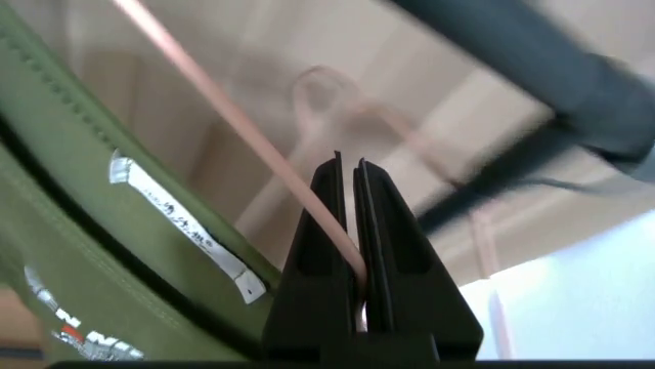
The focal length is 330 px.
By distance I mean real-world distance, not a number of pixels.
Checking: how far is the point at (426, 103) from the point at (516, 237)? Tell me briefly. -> Around 51.0cm.
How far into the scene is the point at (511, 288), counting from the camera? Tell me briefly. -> Approximately 89.7cm.
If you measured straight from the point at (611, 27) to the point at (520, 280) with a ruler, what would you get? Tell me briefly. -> Straight line: 70.0cm.
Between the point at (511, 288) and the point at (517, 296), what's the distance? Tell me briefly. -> Looks like 2.4cm.
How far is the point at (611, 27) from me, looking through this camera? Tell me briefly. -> Approximately 36.9cm.
